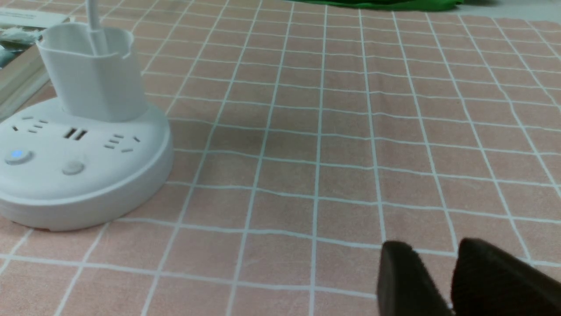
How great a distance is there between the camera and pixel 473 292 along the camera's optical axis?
0.10 meters

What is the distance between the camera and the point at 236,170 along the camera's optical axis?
319 millimetres

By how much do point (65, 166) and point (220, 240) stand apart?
0.382 ft

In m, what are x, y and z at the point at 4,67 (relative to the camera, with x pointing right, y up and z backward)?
(-0.251, 0.086, -0.351)

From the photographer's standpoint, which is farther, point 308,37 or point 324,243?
point 308,37

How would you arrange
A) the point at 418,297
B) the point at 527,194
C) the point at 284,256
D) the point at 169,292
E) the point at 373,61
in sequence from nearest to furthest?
the point at 418,297 < the point at 169,292 < the point at 284,256 < the point at 527,194 < the point at 373,61

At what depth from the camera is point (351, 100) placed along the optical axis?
401mm

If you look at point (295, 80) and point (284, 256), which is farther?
point (295, 80)

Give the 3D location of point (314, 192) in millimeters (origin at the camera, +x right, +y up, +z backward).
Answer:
(20, -21, -306)

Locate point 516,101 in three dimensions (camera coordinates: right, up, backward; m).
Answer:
(0.237, 0.067, -0.416)

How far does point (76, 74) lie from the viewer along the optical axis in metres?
0.28

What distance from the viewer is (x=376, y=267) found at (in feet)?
0.85

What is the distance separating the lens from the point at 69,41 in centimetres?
30.1

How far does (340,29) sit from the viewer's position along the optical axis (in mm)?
524

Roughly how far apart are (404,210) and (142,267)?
0.611 ft

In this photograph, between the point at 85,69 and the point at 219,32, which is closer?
the point at 85,69

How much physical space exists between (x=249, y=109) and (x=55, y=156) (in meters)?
0.17

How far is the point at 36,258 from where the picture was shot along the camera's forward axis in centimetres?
25.2

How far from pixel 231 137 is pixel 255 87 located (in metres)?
0.09

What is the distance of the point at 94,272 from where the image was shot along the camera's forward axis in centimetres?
24.6

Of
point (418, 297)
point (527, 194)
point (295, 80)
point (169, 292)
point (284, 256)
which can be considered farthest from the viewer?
point (295, 80)

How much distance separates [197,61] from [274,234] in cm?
25.5
